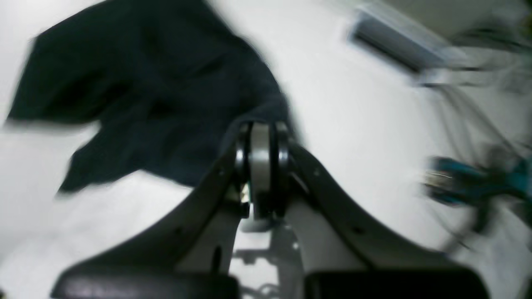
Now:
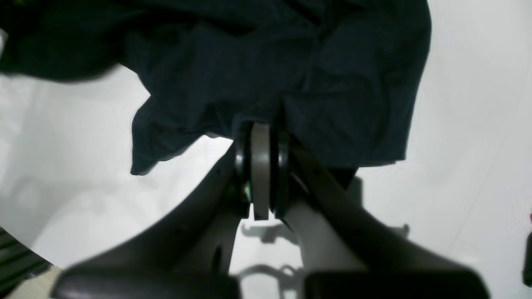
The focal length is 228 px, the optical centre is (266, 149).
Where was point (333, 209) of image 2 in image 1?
on the gripper
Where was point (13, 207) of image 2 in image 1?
out of view
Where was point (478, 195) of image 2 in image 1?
hidden
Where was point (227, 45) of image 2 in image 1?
[152, 136]
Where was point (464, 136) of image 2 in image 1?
hidden
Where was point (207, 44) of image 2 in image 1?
[138, 135]
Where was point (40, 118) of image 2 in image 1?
out of view
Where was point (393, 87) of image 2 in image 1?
hidden
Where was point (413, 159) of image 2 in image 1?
hidden
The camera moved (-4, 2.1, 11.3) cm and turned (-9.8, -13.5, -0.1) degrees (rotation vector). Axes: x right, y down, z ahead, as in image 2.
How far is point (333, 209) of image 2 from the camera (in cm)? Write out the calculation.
In image 1: it moves with the camera, so can't triangulate
Depth by eye ≈ 6.5 cm
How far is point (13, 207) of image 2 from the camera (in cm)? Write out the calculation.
In image 1: out of view, so can't triangulate
Depth by eye ≈ 23.0 cm
